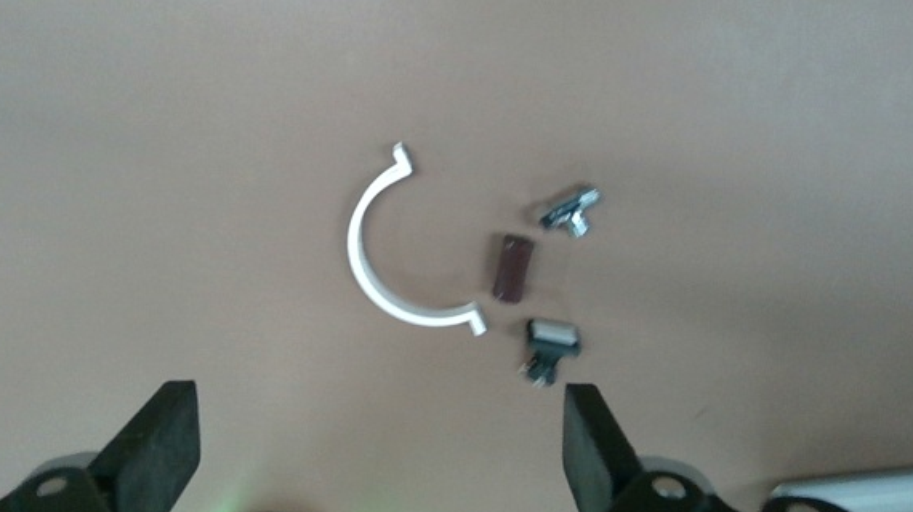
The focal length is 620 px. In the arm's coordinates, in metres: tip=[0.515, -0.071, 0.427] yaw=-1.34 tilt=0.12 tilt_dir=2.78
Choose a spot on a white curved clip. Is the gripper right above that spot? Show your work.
White curved clip: pixel (426, 317)
Spot straight below the gripper: (439, 164)
Error right in the picture ≈ -0.013 m
Error up in the picture ≈ -0.148 m
Picture right, in the arm's axes = (cos(yaw), sin(yaw)) = (cos(-1.34), sin(-1.34)) = (0.229, -0.973)
Picture up, in the arm's axes = (-sin(yaw), cos(yaw)) = (0.973, 0.229)
Move = error right × picture right + error up × picture up = -0.013 × (0.229, -0.973) + (-0.148) × (0.973, 0.229) = (-0.147, -0.021) m
Goal = tip + move = (0.515, -0.071) + (-0.147, -0.021) = (0.368, -0.092) m
Distance to move = √((-0.147)² + (-0.021)²) = 0.148 m
Lined up (within 0.02 m)? 0.148 ≥ 0.02, so no
